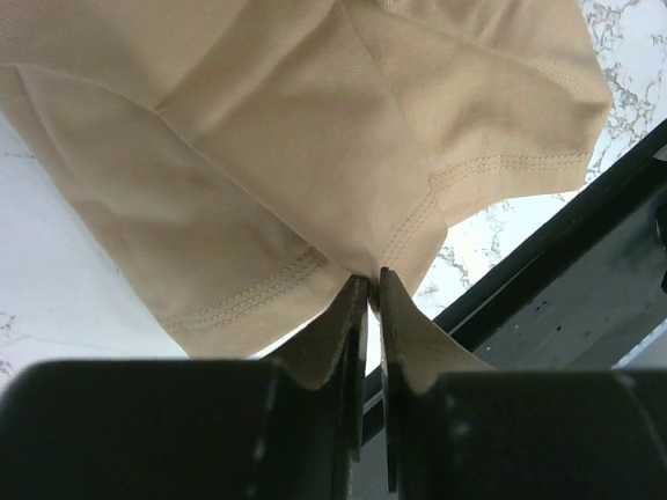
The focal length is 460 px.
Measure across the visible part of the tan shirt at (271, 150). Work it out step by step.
Physical span ≈ 19.0 cm
Edge pixels: (34, 150), (591, 150)
Span in the image = 591 - 34 = 557 px
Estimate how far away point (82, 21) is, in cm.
10.8
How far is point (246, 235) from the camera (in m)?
0.153
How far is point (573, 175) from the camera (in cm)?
18.9
